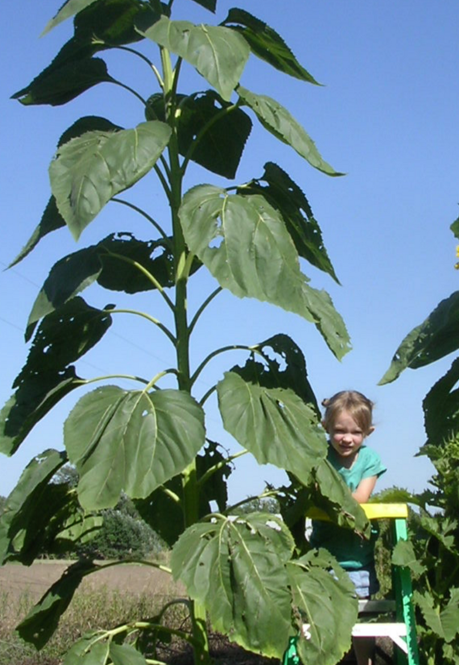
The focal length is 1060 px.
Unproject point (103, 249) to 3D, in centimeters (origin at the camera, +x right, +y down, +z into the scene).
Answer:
(-33, -22, 278)

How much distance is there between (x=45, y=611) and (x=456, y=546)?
120 cm

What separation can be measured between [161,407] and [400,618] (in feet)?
4.24

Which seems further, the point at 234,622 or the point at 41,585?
the point at 41,585

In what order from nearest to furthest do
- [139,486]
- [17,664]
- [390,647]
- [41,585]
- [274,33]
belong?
[139,486] < [274,33] < [390,647] < [17,664] < [41,585]

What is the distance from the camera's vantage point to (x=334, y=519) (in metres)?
2.84

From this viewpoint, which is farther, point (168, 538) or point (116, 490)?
point (168, 538)

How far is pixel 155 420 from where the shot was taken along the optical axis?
7.83ft

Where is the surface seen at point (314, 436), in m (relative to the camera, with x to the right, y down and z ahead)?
(0.20, 0.25, 2.54)

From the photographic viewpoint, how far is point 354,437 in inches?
165

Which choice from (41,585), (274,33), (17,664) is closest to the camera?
(274,33)

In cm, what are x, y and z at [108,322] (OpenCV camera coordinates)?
(-32, -3, 283)

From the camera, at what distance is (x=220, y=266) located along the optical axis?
2.38m

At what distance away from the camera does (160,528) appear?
291 cm

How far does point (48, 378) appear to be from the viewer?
2779mm

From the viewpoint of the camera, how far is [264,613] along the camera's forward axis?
227cm

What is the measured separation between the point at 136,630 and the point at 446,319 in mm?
1328

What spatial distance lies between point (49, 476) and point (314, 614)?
73cm

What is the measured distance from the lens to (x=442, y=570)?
3159mm

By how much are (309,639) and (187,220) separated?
3.29 ft

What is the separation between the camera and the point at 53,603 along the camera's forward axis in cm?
277

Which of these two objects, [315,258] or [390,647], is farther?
[390,647]

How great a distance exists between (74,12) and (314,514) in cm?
144
